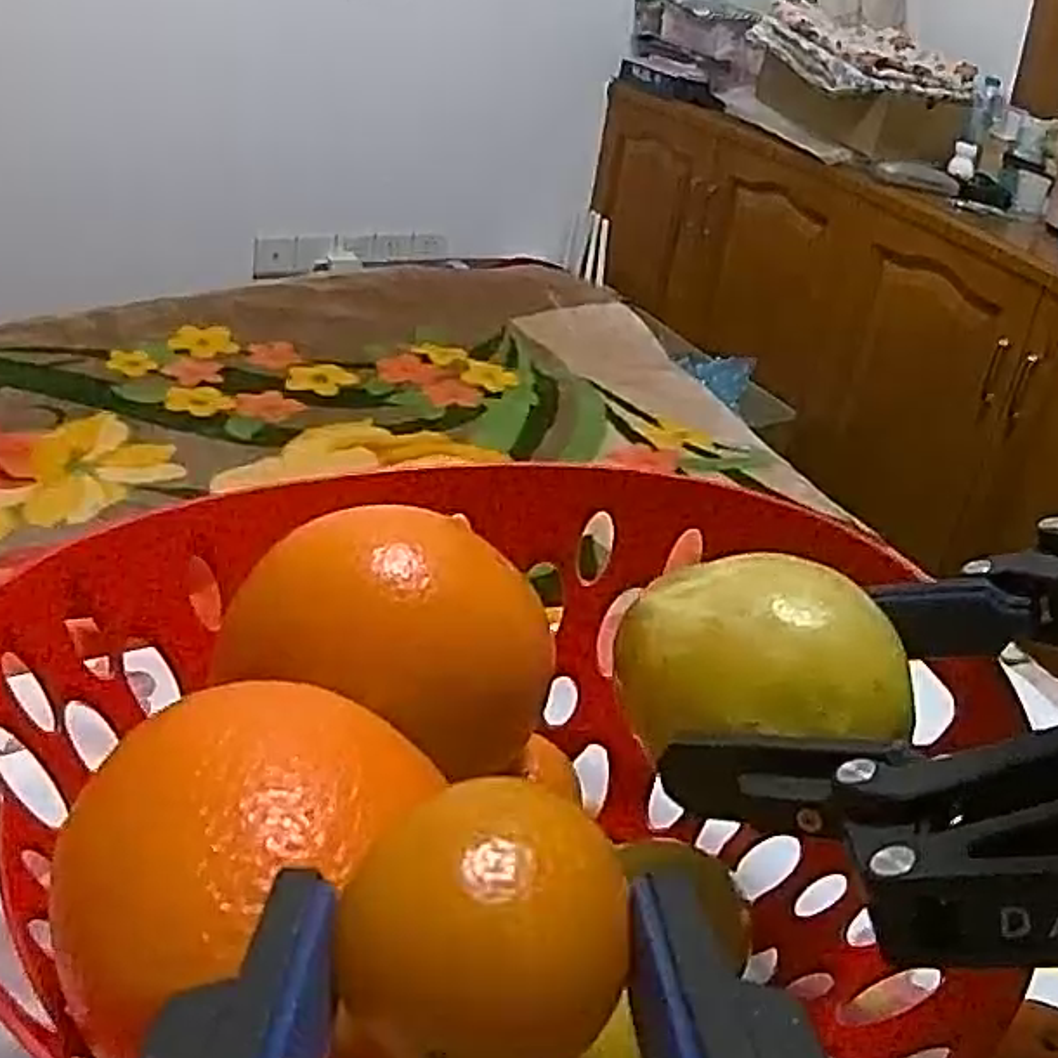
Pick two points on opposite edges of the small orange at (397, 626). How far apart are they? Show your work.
Actual span ≈ 7.5 cm
Opposite edges: (254, 568), (546, 686)
Span in the image = sqrt((546 - 254)^2 + (686 - 568)^2) = 315 px
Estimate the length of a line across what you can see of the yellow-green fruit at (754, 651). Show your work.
Actual span ≈ 6.2 cm
Opposite edges: (613, 660), (899, 642)
Span in the image = sqrt((899 - 613)^2 + (660 - 642)^2) = 287 px
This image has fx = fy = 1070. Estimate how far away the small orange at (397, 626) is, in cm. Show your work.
Depth = focal length * actual span / span in the image = 1070 * 7.5 / 315 = 25.5 cm
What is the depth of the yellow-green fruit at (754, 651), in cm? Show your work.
Depth = focal length * actual span / span in the image = 1070 * 6.2 / 287 = 23.1 cm
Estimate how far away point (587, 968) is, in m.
0.113
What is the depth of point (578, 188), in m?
2.260
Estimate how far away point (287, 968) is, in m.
0.098
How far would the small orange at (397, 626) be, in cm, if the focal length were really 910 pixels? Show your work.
Depth = focal length * actual span / span in the image = 910 * 7.5 / 315 = 21.7 cm
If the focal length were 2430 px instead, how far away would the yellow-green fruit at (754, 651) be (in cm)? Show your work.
Depth = focal length * actual span / span in the image = 2430 * 6.2 / 287 = 52.5 cm
